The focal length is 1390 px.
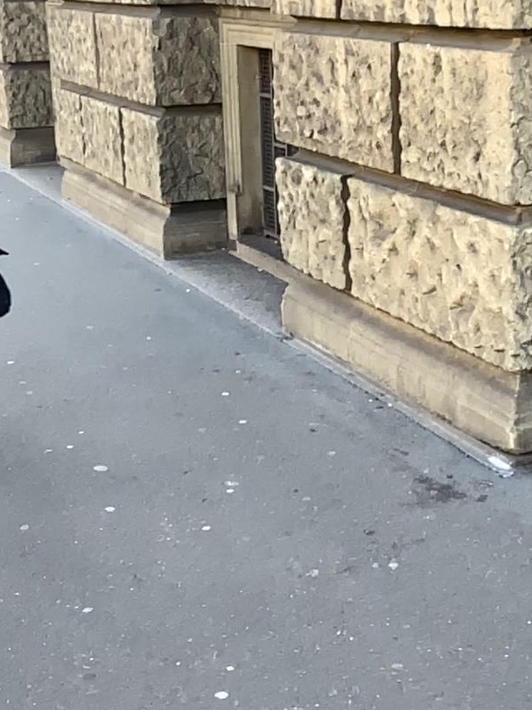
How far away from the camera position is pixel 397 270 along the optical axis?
470 cm

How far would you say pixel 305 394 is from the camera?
16.1ft

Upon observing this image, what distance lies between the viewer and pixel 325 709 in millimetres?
2918

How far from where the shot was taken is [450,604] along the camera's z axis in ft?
11.0

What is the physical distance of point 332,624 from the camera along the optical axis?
3.28m

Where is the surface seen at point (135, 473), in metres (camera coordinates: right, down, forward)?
(-0.39, 0.35, 4.26)

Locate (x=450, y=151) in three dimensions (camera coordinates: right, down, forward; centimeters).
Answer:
(58, -64, 431)

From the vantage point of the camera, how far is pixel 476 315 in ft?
14.3

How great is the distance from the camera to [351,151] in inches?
194

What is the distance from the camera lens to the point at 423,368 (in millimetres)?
4787

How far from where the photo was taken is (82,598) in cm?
347
